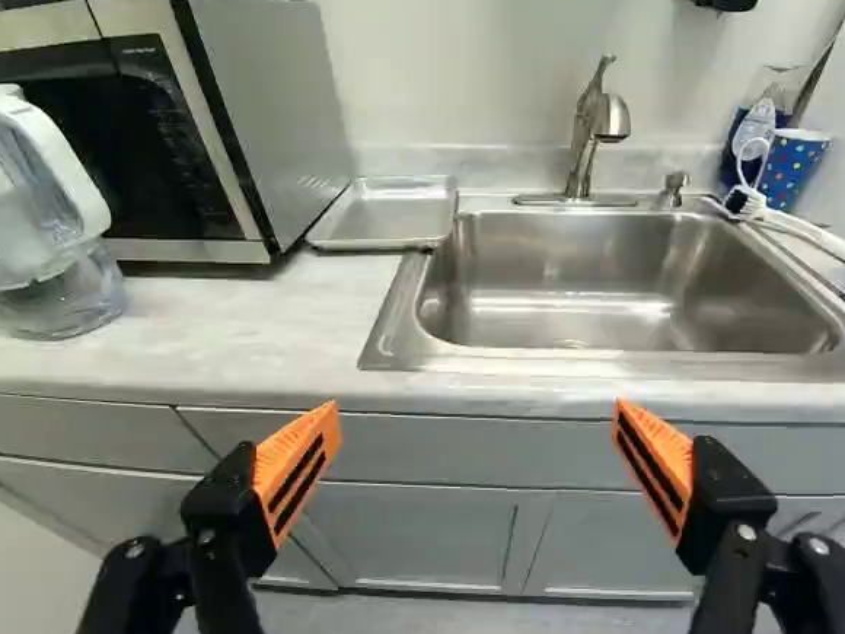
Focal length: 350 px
From this photo, how wide is the dotted paper cup?
(A) 0.276 metres (B) 0.185 metres (C) 0.083 metres (D) 0.124 metres
(C) 0.083 metres
Which is closest to the camera between the metal tray and the microwave?
(A) the metal tray (B) the microwave
(B) the microwave
Give me the direct distance from the microwave at pixel column 193, row 102 to the metal tray at pixel column 388, row 213.
(A) 0.336 metres (B) 0.570 metres (C) 0.198 metres
(A) 0.336 metres
